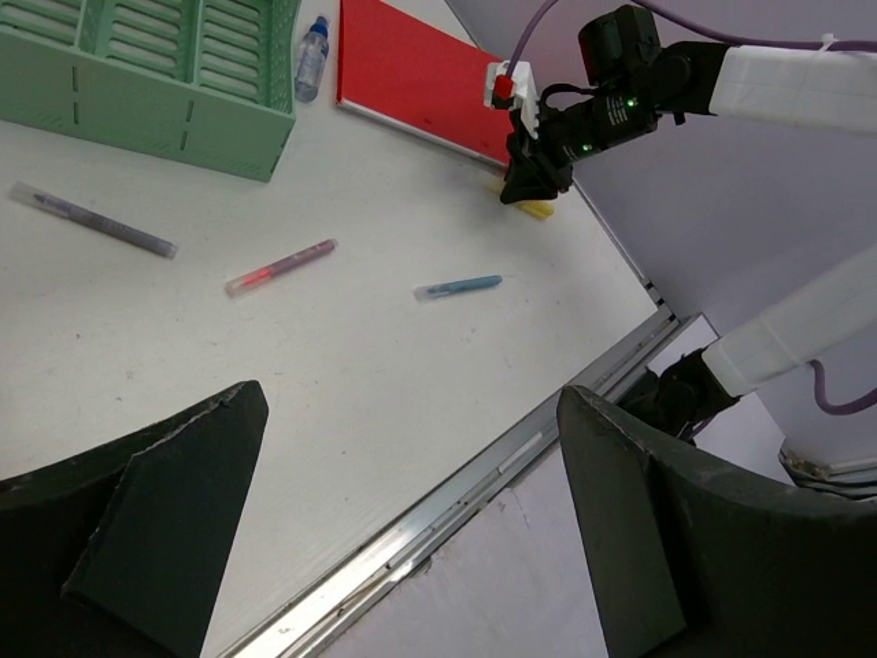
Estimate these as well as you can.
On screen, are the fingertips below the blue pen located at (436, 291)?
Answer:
yes
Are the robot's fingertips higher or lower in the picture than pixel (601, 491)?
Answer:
higher
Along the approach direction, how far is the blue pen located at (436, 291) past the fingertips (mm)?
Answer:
318
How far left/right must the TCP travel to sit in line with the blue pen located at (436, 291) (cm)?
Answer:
1.2 right
